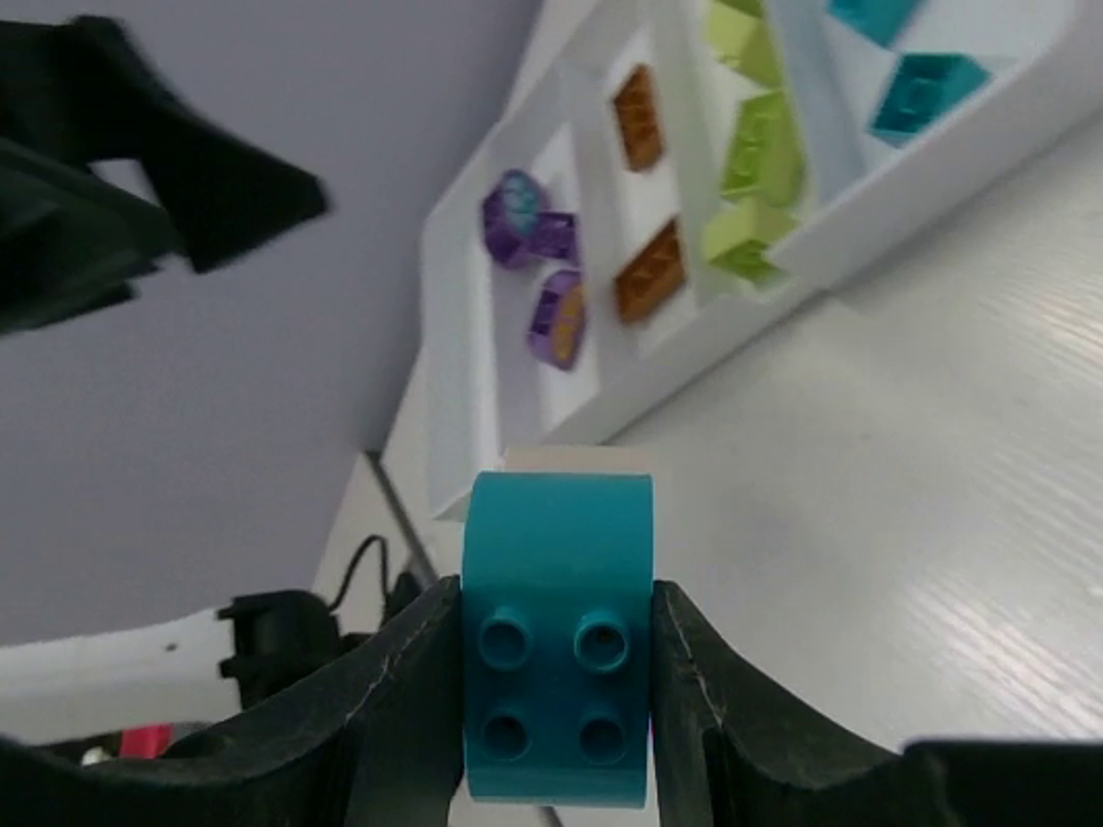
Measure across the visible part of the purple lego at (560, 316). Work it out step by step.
True span: about 5.8 cm
Edges: (546, 361), (575, 273)
Span in pixels = sqrt((575 - 546)^2 + (361 - 273)^2) = 93 px
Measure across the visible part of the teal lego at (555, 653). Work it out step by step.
True span: about 5.7 cm
Edges: (552, 802), (560, 474)
Span in pixels = sqrt((560 - 552)^2 + (802 - 474)^2) = 328 px
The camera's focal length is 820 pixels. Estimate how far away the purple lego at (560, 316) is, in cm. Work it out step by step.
Depth = focal length * true span / span in pixels = 820 * 5.8 / 93 = 51.1 cm
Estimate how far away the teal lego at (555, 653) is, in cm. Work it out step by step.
Depth = focal length * true span / span in pixels = 820 * 5.7 / 328 = 14.2 cm
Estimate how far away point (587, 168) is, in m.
0.504
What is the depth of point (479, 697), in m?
0.135
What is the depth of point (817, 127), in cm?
34.8
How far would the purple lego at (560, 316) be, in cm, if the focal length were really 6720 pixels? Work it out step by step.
Depth = focal length * true span / span in pixels = 6720 * 5.8 / 93 = 419.1 cm
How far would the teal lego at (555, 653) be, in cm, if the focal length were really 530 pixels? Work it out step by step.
Depth = focal length * true span / span in pixels = 530 * 5.7 / 328 = 9.2 cm
